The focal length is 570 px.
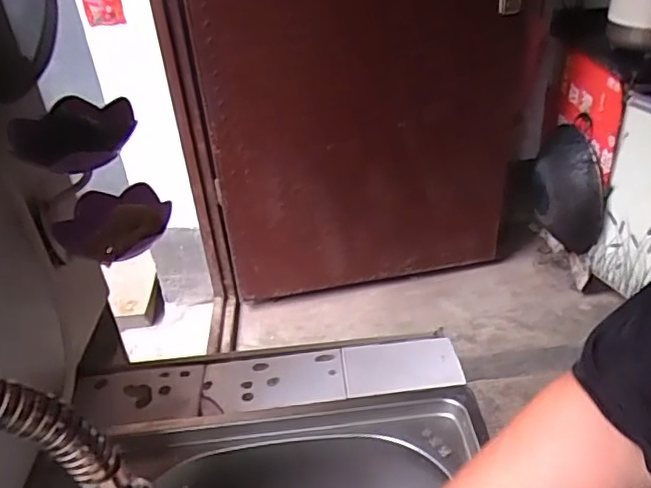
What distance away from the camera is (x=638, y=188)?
1.692 m

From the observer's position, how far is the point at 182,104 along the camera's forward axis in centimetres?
160.9

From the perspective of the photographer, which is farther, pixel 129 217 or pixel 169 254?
pixel 169 254

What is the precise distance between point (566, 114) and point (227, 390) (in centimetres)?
168.0

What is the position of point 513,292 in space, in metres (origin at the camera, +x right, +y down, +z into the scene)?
(0.681, 0.176, 2.044)

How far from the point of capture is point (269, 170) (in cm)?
174.6

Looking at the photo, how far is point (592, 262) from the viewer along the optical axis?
1874 millimetres

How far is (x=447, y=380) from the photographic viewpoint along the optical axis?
58.8 cm

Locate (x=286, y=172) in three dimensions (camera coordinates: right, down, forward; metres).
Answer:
(-0.120, -0.220, 1.774)

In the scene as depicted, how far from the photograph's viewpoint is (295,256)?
195.5cm

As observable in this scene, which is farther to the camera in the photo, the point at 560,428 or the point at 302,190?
the point at 302,190

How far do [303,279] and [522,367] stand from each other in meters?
0.786

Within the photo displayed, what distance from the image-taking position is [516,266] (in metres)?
2.168

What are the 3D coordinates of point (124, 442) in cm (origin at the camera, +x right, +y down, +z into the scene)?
(-19.3, 19.1, 56.2)

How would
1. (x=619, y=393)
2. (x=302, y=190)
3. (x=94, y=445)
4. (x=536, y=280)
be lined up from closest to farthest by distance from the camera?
(x=94, y=445) < (x=619, y=393) < (x=302, y=190) < (x=536, y=280)

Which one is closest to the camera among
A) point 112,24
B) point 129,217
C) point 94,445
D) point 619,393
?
point 94,445

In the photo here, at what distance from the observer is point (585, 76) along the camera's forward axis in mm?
1848

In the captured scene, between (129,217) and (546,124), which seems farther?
(546,124)

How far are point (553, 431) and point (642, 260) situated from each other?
5.072 feet

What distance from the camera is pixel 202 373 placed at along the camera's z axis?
2.076 ft

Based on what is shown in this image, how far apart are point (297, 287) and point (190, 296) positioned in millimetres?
394

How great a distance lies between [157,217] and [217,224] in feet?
4.360

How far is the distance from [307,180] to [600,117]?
3.071 ft
